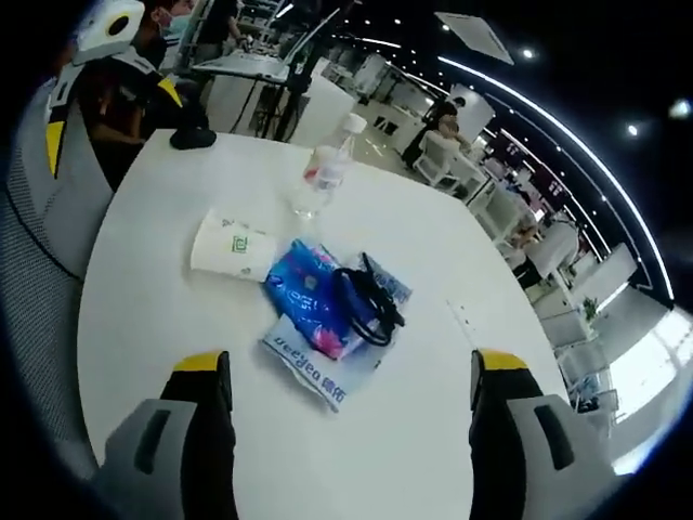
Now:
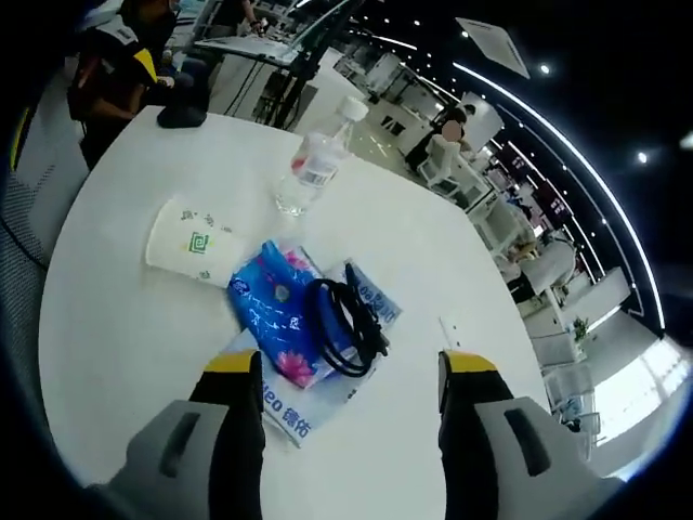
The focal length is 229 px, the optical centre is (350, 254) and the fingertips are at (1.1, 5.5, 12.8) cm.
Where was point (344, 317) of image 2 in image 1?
[366, 296]
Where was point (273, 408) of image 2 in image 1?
[313, 378]
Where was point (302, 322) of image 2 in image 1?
[330, 304]
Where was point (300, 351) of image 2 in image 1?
[331, 328]
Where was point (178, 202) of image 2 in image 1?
[216, 212]
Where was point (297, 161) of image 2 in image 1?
[309, 172]
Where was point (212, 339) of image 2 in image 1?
[255, 326]
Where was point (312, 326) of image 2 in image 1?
[339, 307]
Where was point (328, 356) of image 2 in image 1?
[357, 328]
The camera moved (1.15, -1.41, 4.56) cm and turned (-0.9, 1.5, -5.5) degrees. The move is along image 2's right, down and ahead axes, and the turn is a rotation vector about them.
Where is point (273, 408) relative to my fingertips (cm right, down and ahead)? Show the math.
Same point in image 1: (313, 378)
Lens distortion: too large to triangulate
Depth: about 14.5 cm
Right of the camera: about -6.1 cm
Down from the camera: about 12.3 cm
From the fingertips = (right, down, depth) - fingertips = (-6.1, 12.3, 14.5) - (1.1, 5.5, 12.8) = (-7.2, 6.8, 1.7) cm
If I closed now, would that point be between the fingertips? no
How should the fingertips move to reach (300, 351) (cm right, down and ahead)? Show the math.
Same point in image 1: (331, 328)
Lens distortion: too large to triangulate
Depth: about 18.7 cm
Right of the camera: about -4.4 cm
Down from the camera: about 8.6 cm
From the fingertips = (right, down, depth) - fingertips = (-4.4, 8.6, 18.7) - (1.1, 5.5, 12.8) = (-5.5, 3.1, 5.9) cm
If I closed now, would that point be between the fingertips? no
